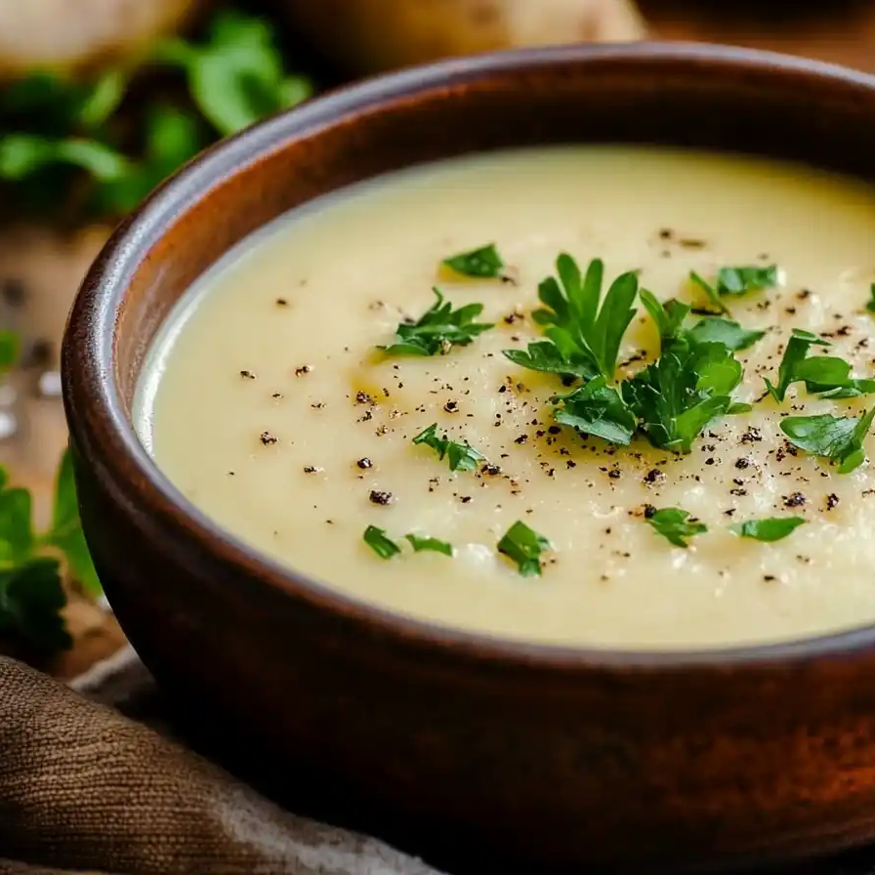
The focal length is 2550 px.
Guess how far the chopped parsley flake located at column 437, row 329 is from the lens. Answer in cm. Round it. Approximately 37 cm.
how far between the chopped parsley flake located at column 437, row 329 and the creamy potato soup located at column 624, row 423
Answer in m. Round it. Approximately 0.04 m.
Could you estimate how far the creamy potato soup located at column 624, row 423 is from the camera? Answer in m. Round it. Approximately 0.34 m.
